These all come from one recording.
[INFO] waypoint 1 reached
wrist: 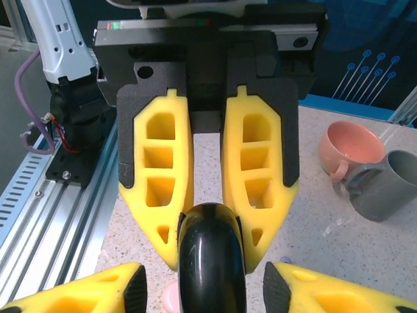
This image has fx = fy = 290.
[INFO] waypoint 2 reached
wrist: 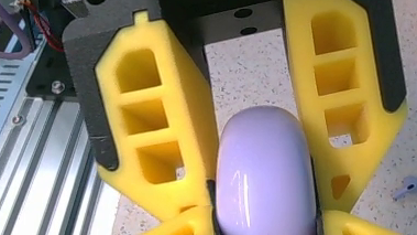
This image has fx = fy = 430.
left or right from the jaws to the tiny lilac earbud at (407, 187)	Right.
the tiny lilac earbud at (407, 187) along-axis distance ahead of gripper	25.6 centimetres.
